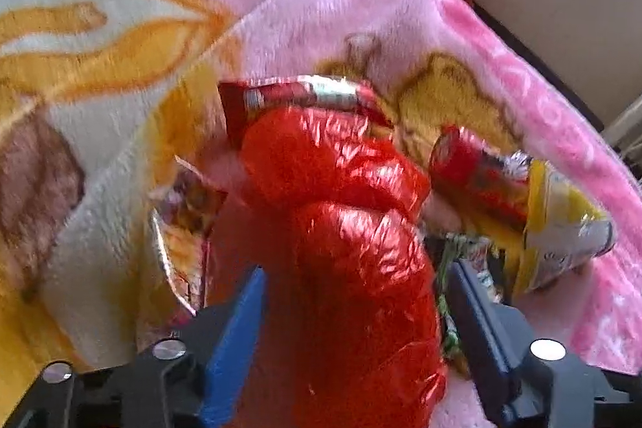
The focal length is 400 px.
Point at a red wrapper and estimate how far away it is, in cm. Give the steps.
Location: (466, 162)
Opposite edges: (472, 198), (497, 150)
Apparent span = √((497 − 472)² + (198 − 150)²) = 54 px
Real span ≈ 3.1 cm
Distance from the camera = focal length × real span / apparent span = 400 × 3.1 / 54 = 23.0 cm
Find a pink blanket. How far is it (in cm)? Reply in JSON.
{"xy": [34, 45], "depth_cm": 17.0}
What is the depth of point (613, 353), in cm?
20.4
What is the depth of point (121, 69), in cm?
17.8
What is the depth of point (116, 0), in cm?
21.3
